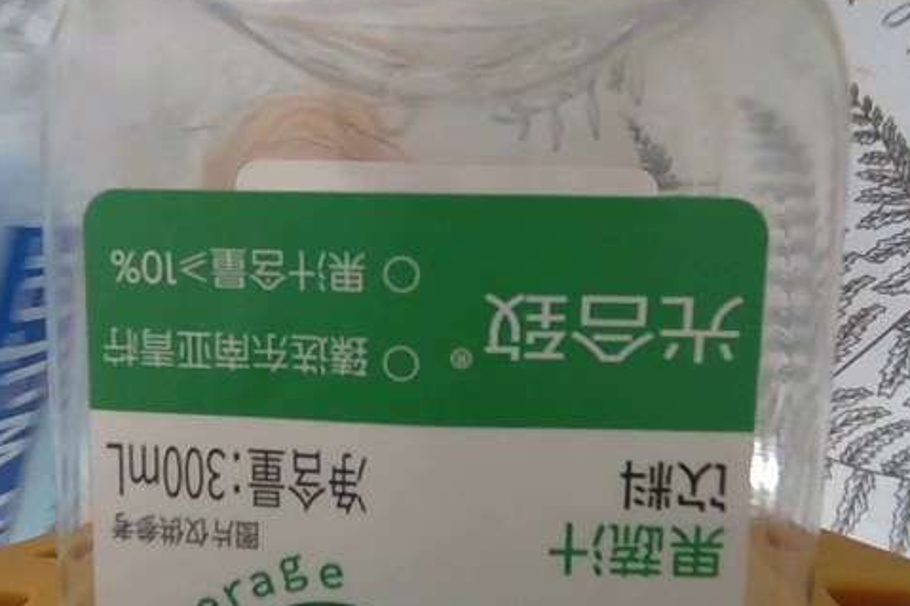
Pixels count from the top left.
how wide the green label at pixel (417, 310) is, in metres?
0.017 metres
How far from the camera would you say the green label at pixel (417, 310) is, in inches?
2.2 inches
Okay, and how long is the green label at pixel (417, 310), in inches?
2.0 inches
